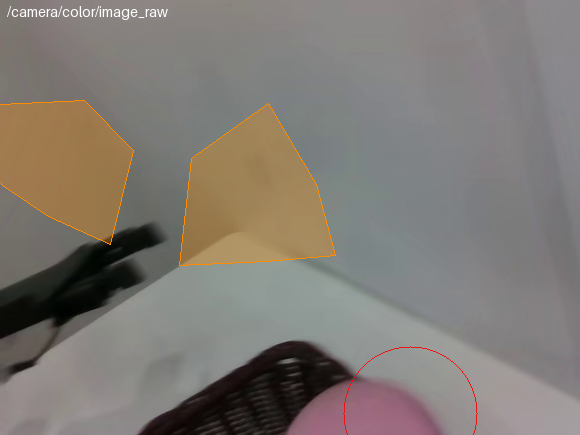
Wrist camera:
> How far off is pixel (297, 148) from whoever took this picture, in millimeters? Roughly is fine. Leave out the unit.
644
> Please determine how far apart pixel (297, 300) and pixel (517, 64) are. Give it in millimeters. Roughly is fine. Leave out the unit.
457
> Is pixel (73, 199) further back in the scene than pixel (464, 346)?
yes
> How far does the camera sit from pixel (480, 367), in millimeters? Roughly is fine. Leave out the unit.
548
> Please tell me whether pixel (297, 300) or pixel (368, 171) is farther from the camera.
pixel (297, 300)
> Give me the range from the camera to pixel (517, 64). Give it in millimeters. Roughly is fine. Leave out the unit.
358
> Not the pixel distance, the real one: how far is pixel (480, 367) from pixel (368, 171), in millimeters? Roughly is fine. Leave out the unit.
225
